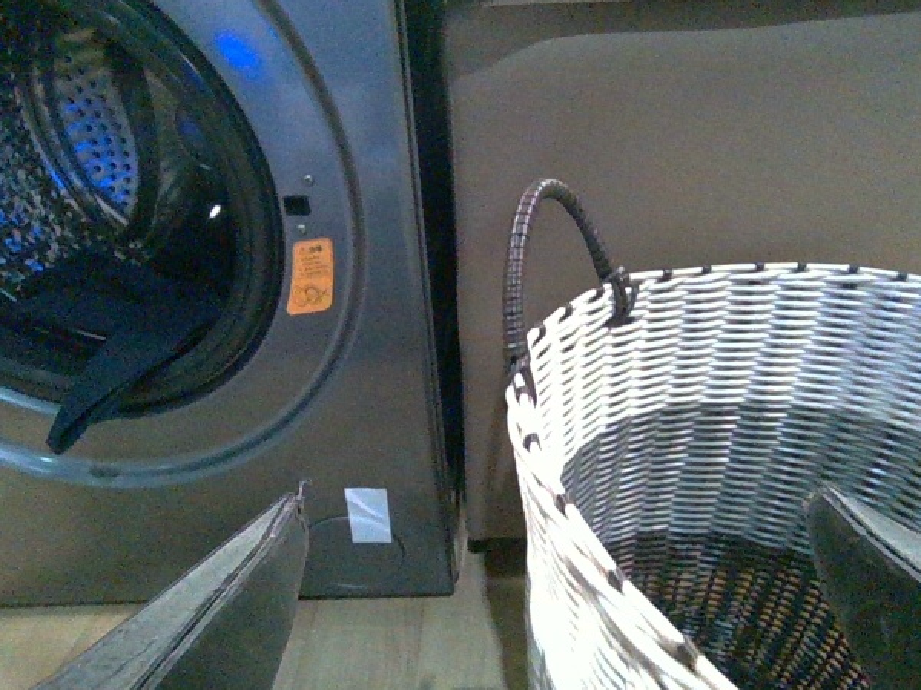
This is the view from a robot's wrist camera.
By how much, and which way, is the washing machine located at x=370, y=175 off to the side of the gripper? Left: 8.6 centimetres
Give the along-axis distance from the fingertip plane to the washing machine located at x=370, y=175. 31.9 centimetres
